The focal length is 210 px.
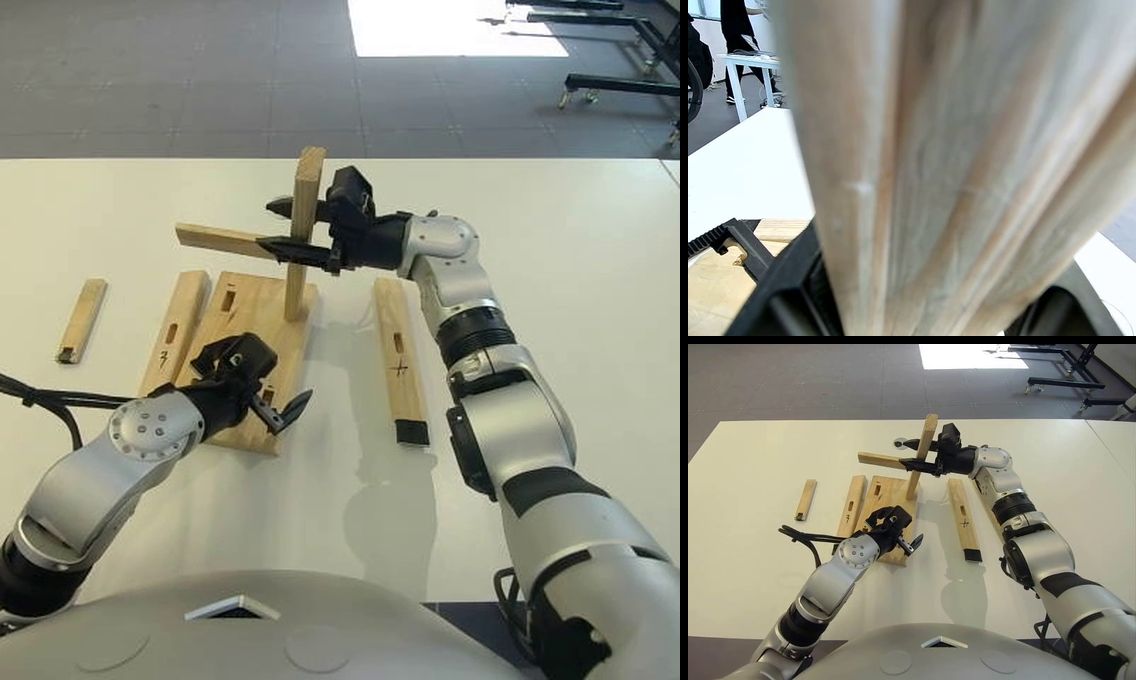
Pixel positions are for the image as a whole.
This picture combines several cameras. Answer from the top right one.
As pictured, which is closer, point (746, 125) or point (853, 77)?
point (853, 77)

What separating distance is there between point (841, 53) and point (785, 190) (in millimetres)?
348

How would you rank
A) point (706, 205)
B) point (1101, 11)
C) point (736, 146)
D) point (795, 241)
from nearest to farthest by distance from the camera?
point (1101, 11), point (795, 241), point (706, 205), point (736, 146)

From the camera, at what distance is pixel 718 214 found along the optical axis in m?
0.270

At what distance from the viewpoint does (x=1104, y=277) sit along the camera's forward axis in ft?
0.848

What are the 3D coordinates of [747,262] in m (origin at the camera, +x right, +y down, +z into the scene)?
(-0.102, 0.050, 0.125)

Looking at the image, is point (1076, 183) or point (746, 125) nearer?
point (1076, 183)

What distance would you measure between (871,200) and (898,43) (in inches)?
1.29

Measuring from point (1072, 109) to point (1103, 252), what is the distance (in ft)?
1.169

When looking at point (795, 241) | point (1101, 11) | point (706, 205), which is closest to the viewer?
point (1101, 11)

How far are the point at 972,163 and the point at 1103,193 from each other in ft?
0.102

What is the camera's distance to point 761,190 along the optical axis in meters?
0.320

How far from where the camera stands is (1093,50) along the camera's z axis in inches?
1.61

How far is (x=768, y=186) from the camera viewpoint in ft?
1.083

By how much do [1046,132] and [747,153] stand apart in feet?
1.655

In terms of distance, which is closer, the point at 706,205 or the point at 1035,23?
the point at 1035,23

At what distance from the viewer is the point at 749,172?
1.162 ft

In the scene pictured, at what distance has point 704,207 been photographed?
275 mm

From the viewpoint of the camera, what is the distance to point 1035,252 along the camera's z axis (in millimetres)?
54

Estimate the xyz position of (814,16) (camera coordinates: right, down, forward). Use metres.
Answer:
(-0.019, -0.029, 0.039)

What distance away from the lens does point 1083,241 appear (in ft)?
0.175

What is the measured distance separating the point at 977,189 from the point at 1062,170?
1.9 cm

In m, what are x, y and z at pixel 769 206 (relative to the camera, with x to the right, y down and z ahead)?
(-0.209, 0.039, 0.294)
